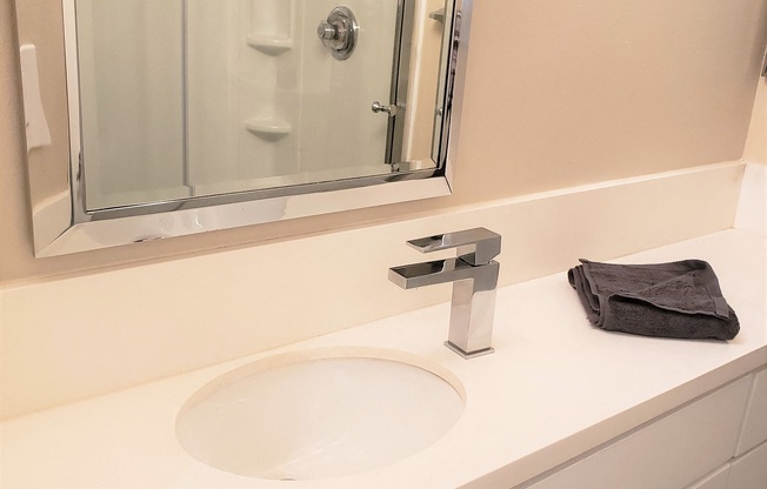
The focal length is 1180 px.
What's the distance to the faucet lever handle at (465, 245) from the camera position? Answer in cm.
150.1 cm
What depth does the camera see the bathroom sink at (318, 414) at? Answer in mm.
1535 mm
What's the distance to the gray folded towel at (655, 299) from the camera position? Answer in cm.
165.1 cm
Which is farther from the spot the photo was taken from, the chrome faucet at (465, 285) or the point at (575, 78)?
the point at (575, 78)
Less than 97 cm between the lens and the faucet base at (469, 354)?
no
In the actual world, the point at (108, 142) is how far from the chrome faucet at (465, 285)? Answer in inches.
19.1 in
